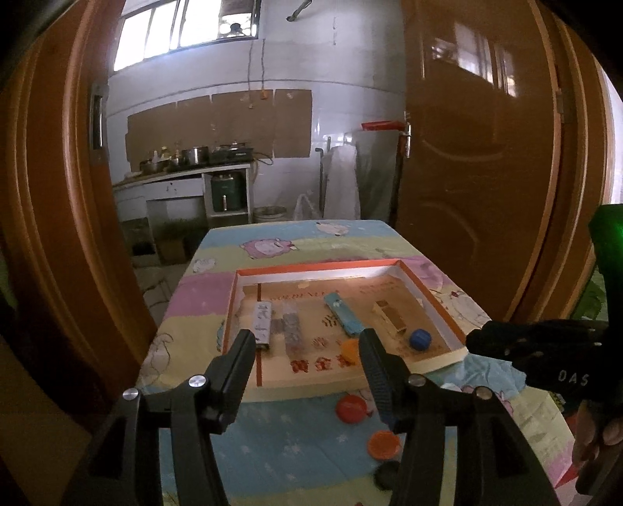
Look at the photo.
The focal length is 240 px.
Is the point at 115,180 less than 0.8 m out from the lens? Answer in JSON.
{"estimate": false}
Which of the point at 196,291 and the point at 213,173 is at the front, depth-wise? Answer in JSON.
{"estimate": "point at 196,291"}
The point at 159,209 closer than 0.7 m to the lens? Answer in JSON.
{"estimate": false}
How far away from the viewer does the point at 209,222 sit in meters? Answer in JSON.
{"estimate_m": 1.69}
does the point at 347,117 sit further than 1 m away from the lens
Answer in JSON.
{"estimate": true}
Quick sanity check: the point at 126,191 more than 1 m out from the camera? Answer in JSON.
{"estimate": true}
